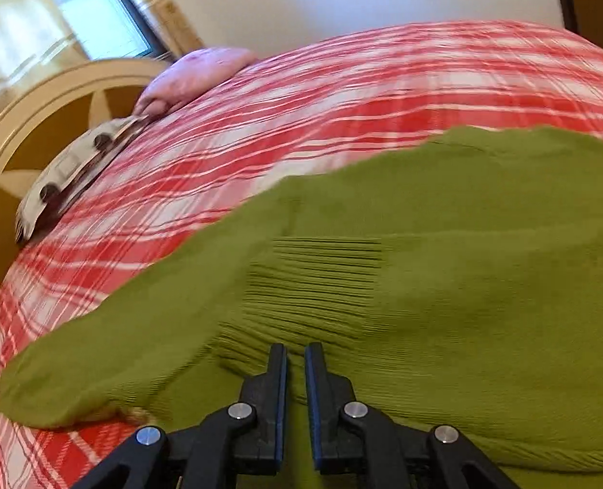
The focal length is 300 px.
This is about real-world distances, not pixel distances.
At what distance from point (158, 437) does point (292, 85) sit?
566 mm

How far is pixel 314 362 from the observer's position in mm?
97

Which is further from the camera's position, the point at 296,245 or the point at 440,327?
the point at 296,245

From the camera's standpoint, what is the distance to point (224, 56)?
1156 millimetres

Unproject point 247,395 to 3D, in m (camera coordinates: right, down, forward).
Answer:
(-0.016, 0.046, 0.082)

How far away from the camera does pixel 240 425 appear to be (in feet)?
0.21

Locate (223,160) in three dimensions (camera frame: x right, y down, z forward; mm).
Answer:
(-95, -107, 351)

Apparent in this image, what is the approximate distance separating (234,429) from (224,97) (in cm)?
79.1

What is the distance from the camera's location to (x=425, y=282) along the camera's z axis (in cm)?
11.2

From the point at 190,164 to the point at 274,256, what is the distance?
1.007 feet

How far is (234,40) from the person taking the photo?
1.82m

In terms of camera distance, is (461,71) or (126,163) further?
(126,163)

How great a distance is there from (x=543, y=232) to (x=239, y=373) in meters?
0.16

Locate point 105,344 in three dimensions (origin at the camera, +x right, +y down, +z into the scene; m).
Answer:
(-0.144, 0.071, 0.174)

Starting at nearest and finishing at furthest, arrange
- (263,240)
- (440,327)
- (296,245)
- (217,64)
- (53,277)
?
(440,327) < (296,245) < (263,240) < (53,277) < (217,64)

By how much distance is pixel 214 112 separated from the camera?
0.58m

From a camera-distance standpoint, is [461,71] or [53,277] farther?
[53,277]

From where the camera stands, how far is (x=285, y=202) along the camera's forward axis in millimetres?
198

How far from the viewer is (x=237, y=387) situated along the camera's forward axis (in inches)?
4.46

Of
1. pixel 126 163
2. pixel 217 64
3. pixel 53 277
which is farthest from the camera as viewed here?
pixel 217 64

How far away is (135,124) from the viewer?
3.045 feet

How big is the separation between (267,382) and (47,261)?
0.63 meters

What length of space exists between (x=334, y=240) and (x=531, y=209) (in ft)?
0.35
